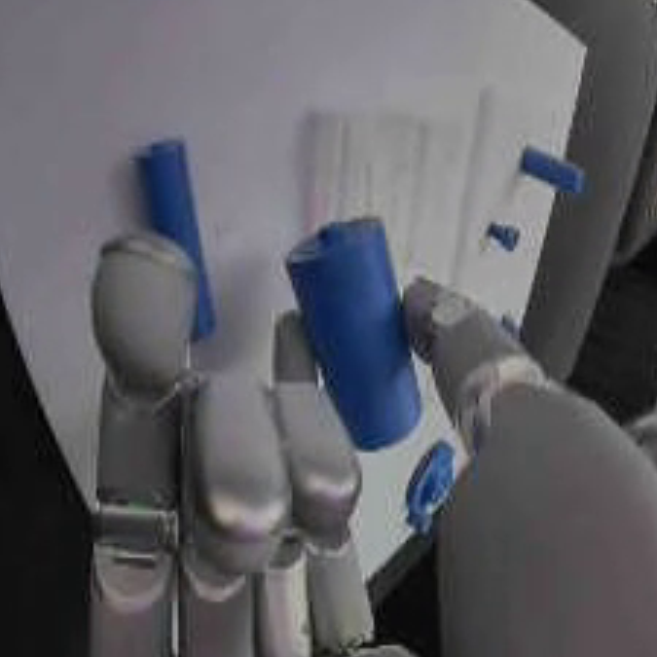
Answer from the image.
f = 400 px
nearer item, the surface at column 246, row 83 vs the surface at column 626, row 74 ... The surface at column 246, row 83.
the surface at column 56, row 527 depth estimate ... 0.122 m.
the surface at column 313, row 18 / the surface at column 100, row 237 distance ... 0.093 m.
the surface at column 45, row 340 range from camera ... 0.106 m.
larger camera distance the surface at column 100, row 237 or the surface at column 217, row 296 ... The surface at column 217, row 296.
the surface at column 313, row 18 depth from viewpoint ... 0.131 m.
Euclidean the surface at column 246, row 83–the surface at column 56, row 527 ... 0.143 m.
